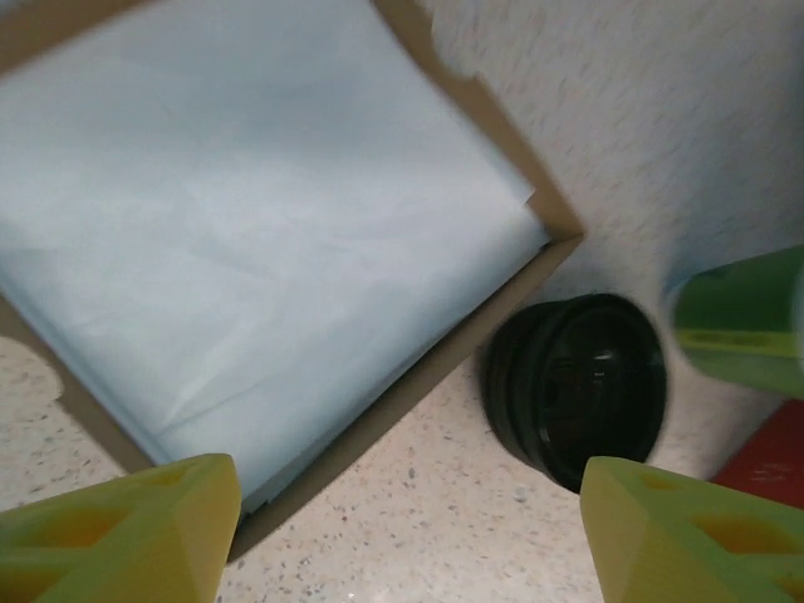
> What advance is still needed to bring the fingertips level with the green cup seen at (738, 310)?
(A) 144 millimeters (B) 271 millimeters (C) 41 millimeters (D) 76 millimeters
A
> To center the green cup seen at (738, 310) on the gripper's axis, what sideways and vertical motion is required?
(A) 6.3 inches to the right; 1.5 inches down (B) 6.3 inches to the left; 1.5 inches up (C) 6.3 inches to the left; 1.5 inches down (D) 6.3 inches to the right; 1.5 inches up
A
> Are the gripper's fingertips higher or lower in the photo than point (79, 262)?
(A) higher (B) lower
B
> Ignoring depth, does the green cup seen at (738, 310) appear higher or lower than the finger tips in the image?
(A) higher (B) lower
A
